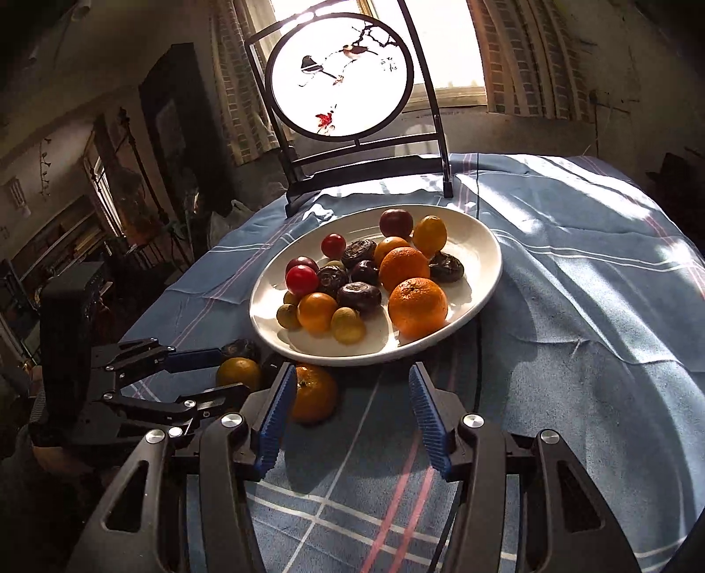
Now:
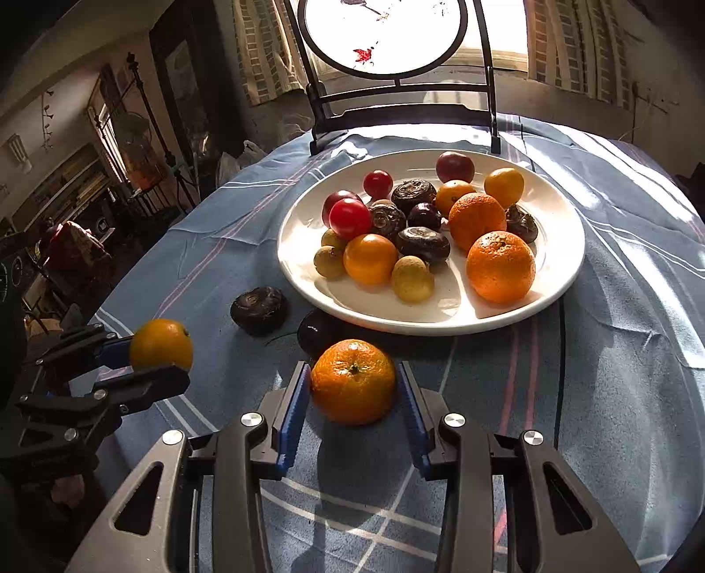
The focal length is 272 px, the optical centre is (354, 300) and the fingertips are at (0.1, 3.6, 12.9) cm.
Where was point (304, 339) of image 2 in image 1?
[267, 375]
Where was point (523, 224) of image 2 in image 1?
[447, 265]
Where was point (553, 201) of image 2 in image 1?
[481, 239]
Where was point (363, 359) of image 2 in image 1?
[310, 377]
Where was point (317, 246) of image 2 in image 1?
[280, 304]
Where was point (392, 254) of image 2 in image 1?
[333, 307]
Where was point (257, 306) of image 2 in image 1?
[237, 354]
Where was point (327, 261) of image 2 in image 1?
[286, 316]
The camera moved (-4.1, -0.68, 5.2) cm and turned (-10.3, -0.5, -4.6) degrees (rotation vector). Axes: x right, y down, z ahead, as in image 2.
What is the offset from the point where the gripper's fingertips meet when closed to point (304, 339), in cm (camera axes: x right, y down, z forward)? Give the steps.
Match in image 1: (267, 375)
Lens distortion: too large to triangulate
Depth by eye: about 16.1 cm
Right of the camera = (x - centre x) * depth / focal length = (304 - 354) * 16.1 / 272 = -3.0 cm
Down from the camera = (y - centre y) * depth / focal length = (339 - 300) * 16.1 / 272 = 2.3 cm
Offset = (right, down, depth) - fingertips = (-3.0, 2.3, 16.1) - (0.1, 3.6, 12.9) = (-3.1, -1.3, 3.2) cm
Is that point where the fingertips would close? no
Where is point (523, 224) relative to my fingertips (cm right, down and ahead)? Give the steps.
Match in image 1: (447, 265)
Lens distortion: too large to triangulate
Depth by eye: about 17.6 cm
Right of the camera: about 13.1 cm
Down from the camera: about -5.9 cm
Offset = (right, down, depth) - fingertips = (13.1, -5.9, 17.6) - (0.1, 3.6, 12.9) = (13.0, -9.5, 4.7) cm
Is that point where the fingertips would close? no
